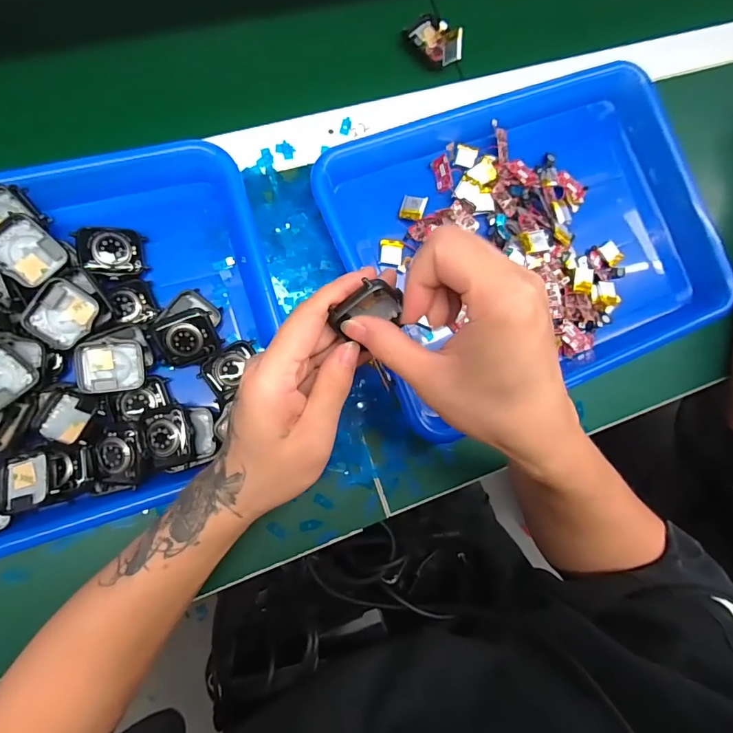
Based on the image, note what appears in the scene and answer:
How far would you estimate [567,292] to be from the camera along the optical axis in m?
0.36

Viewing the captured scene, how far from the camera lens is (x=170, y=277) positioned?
320 mm

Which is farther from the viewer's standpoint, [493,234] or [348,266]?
[493,234]

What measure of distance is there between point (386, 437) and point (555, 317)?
176 mm

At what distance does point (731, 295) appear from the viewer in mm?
394

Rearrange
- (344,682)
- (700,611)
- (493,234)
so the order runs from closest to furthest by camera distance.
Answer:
(700,611), (344,682), (493,234)

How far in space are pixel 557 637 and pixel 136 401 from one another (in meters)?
0.33

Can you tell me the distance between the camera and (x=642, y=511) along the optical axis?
1.018 feet

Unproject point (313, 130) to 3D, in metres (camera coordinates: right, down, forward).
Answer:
(-0.047, -0.200, 0.355)

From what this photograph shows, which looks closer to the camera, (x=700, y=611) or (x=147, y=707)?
(x=700, y=611)

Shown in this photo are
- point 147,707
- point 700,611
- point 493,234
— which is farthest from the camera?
point 147,707

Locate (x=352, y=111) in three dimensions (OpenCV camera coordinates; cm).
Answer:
(-1.4, -22.1, 36.5)

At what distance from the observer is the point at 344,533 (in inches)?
12.80

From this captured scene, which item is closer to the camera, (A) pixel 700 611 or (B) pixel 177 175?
(A) pixel 700 611

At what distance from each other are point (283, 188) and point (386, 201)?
8.8 cm

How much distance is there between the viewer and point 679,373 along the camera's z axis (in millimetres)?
451

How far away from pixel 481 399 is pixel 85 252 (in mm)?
285

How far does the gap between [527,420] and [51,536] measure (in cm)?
32.0

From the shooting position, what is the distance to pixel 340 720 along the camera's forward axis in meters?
0.27

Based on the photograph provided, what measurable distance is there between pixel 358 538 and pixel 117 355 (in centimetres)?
30.3

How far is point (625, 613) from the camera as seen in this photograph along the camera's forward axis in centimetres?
27.8

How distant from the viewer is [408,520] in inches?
18.69

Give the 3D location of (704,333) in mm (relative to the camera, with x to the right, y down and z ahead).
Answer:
(336, -32, 435)
